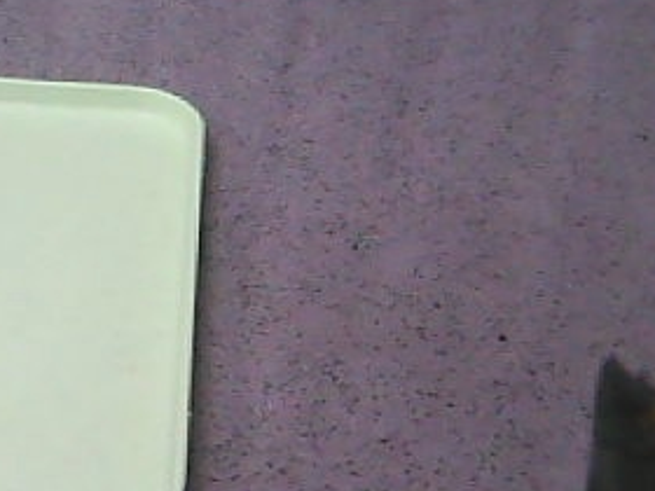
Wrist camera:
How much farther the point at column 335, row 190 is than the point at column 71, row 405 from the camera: 0.119 meters.
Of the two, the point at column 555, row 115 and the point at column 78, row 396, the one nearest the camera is the point at column 78, row 396.
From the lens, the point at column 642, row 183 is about 0.524 meters away.
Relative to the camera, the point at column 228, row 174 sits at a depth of 0.496 meters.
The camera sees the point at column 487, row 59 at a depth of 0.606 meters.
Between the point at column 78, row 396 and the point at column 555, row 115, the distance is 0.289 meters.
